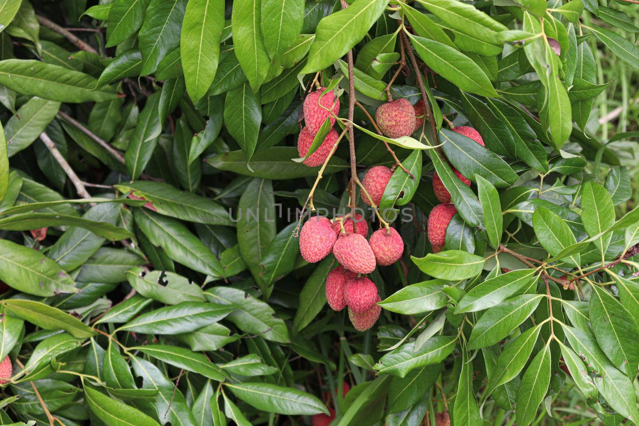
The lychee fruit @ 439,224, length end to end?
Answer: 0.038 meters
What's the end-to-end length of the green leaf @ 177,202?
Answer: 0.113 meters
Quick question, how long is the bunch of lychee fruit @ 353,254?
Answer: 0.116 meters
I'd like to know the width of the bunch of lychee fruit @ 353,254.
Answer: 0.075 meters
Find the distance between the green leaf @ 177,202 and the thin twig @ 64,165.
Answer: 0.117 meters
